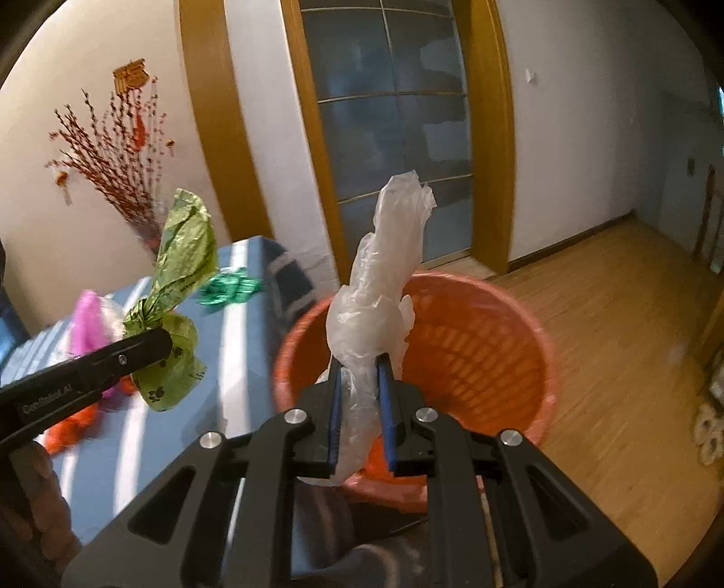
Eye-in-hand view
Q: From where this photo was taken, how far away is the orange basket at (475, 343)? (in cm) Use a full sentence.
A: Looking through the camera, the orange basket at (475, 343) is about 35.2 cm away.
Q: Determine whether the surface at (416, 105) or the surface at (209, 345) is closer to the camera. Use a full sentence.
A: Of the surface at (416, 105) and the surface at (209, 345), the camera is closer to the surface at (209, 345).
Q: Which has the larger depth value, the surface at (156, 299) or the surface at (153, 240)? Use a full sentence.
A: Of the surface at (156, 299) and the surface at (153, 240), the more distant from the viewpoint is the surface at (153, 240).
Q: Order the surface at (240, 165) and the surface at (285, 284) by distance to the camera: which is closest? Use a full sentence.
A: Of the surface at (240, 165) and the surface at (285, 284), the one in front from the camera's view is the surface at (285, 284).
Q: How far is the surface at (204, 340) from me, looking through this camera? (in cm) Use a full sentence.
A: The range from the camera to the surface at (204, 340) is 29.9 cm.
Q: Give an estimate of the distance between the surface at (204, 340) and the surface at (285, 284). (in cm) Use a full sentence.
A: distance from the surface at (204, 340) to the surface at (285, 284) is roughly 35.2 cm
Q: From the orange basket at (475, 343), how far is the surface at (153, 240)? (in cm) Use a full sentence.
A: The distance separating the orange basket at (475, 343) and the surface at (153, 240) is roughly 74.7 cm.
